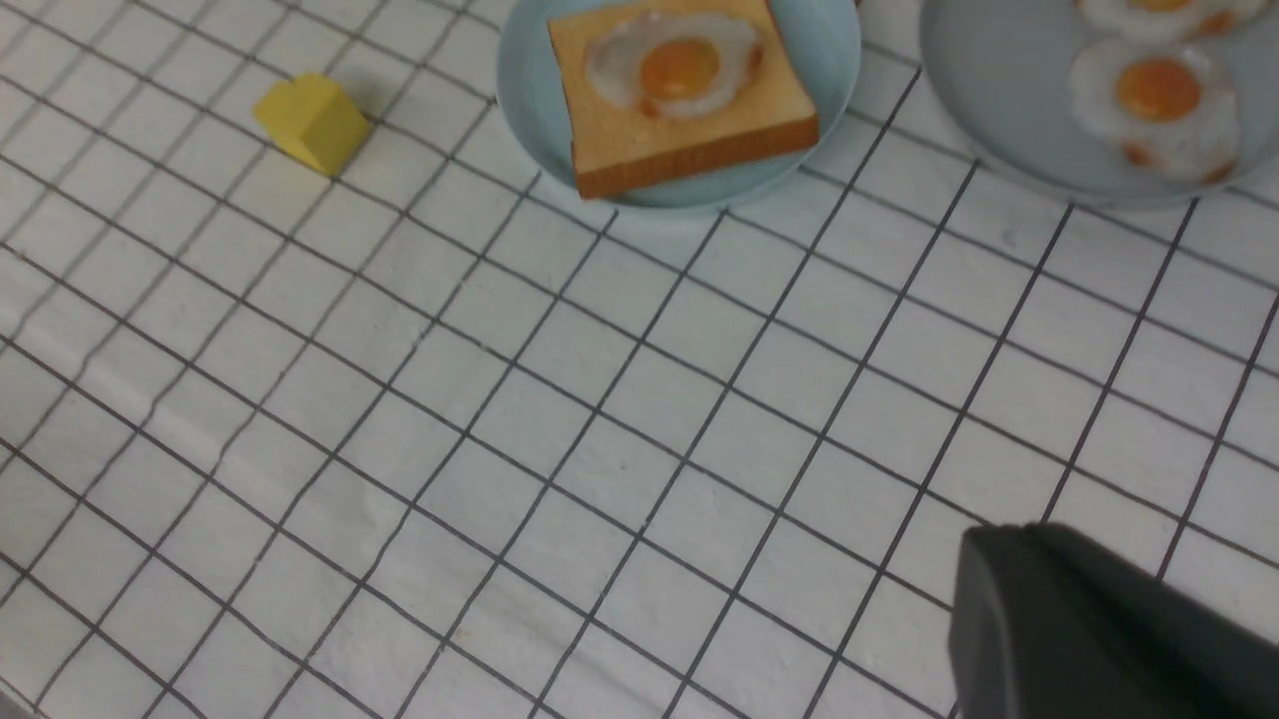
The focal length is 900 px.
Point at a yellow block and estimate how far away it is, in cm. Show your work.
Pixel: (308, 116)
Opposite edges: (284, 151), (341, 91)
Size in pixels = sqrt((341 - 284)^2 + (151 - 91)^2) = 83 px
Physical size ≈ 4.5 cm
Depth = focal length * physical size / size in pixels = 900 * 4.5 / 83 = 48.8 cm
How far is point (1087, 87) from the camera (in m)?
0.450
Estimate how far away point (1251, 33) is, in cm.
44.8
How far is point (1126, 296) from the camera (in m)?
0.417
